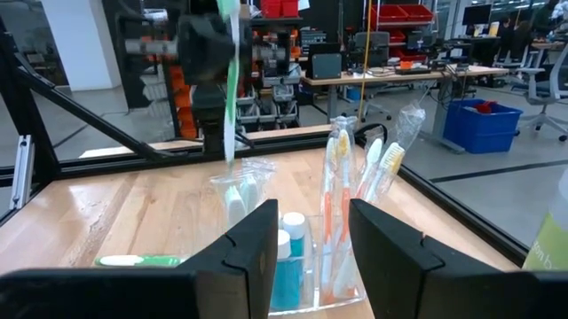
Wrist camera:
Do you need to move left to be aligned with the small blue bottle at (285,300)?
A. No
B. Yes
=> B
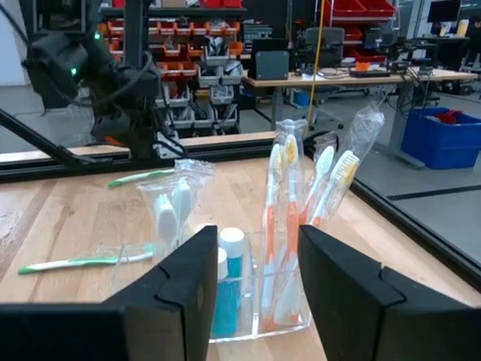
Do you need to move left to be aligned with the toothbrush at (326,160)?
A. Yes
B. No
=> B
